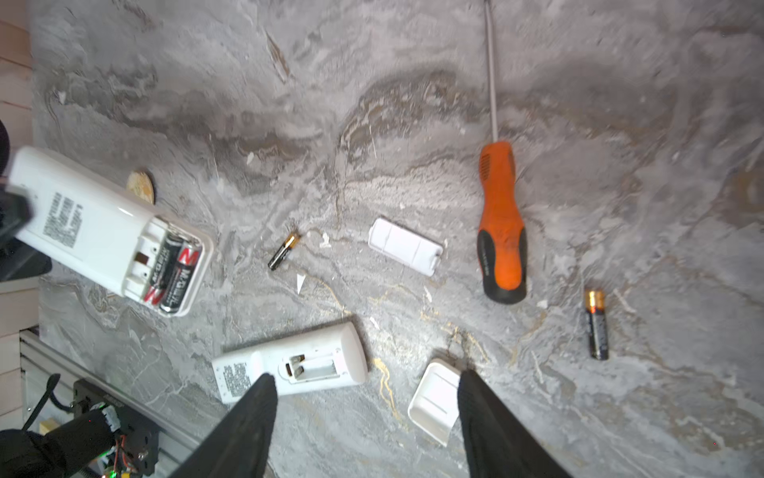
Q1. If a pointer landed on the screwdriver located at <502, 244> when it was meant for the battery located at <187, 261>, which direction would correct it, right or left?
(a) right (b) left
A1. b

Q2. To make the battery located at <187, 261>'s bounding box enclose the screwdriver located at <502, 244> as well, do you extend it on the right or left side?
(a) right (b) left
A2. a

